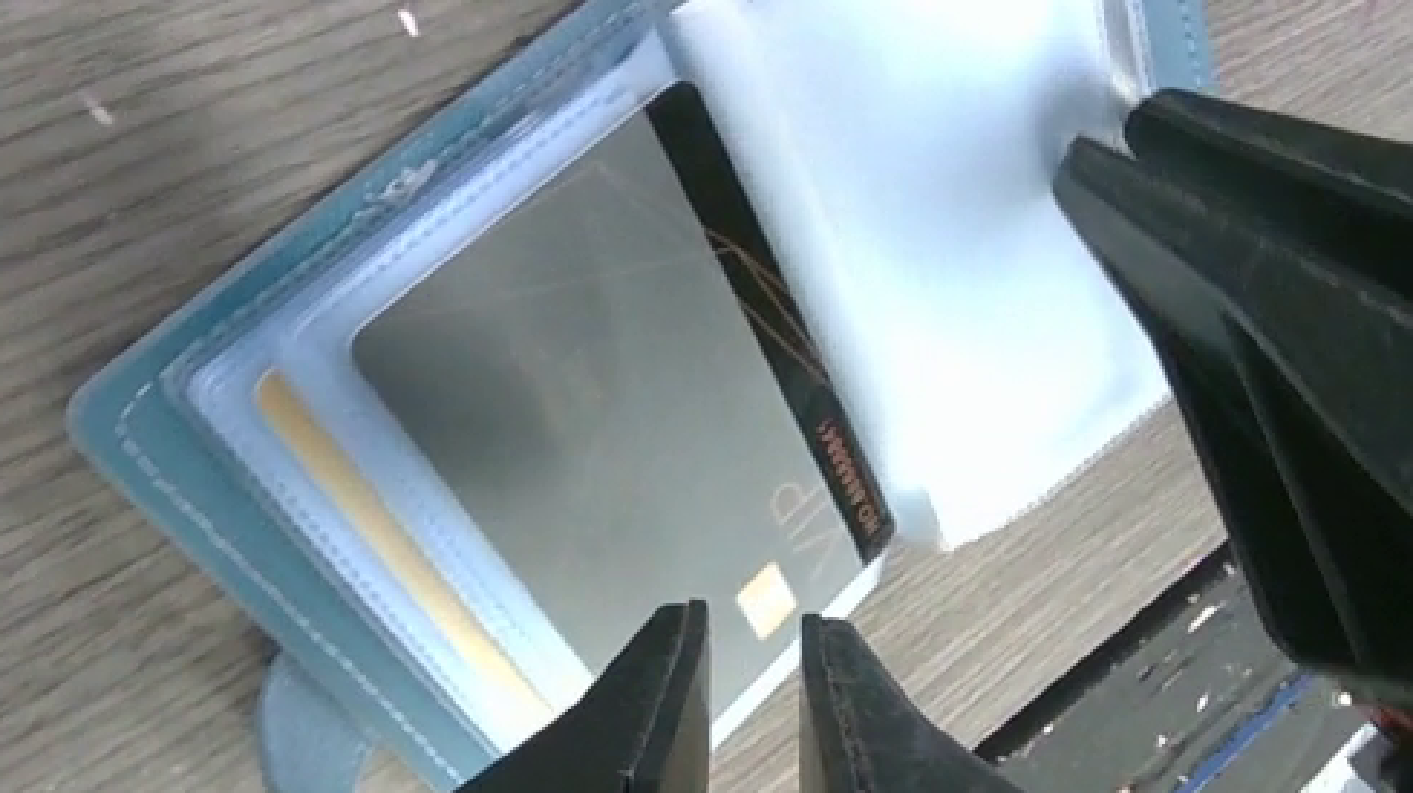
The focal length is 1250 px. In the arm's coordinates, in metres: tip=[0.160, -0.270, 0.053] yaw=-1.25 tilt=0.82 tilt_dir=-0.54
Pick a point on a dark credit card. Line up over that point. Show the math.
Dark credit card: at (586, 408)
Where the gripper would land: (619, 560)
Gap right in the image ≈ -0.004 m
Gap up in the image ≈ 0.022 m
Image right, in the arm's axes = (cos(yaw), sin(yaw)) = (cos(-1.25), sin(-1.25)) = (0.315, -0.949)
Image up, in the arm's axes = (-sin(yaw), cos(yaw)) = (0.949, 0.315)
Move = gap right × image right + gap up × image up = -0.004 × (0.315, -0.949) + 0.022 × (0.949, 0.315) = (0.020, 0.011) m
New position = tip + move = (0.160, -0.270) + (0.020, 0.011) = (0.180, -0.259) m
Distance to move = √(0.020² + 0.011²) = 0.023 m
Lined up before the move (within 0.02 m)? 0.023 ≥ 0.02, so no
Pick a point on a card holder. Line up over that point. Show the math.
Card holder: at (168, 433)
Where the gripper would land: (619, 560)
Gap right in the image ≈ -0.051 m
Gap up in the image ≈ 0.027 m
Image right, in the arm's axes = (cos(yaw), sin(yaw)) = (cos(-1.25), sin(-1.25)) = (0.315, -0.949)
Image up, in the arm's axes = (-sin(yaw), cos(yaw)) = (0.949, 0.315)
Move = gap right × image right + gap up × image up = -0.051 × (0.315, -0.949) + 0.027 × (0.949, 0.315) = (0.010, 0.057) m
New position = tip + move = (0.160, -0.270) + (0.010, 0.057) = (0.170, -0.213) m
Distance to move = √(0.010² + 0.057²) = 0.058 m
Lined up before the move (within 0.02 m)? 0.058 ≥ 0.02, so no
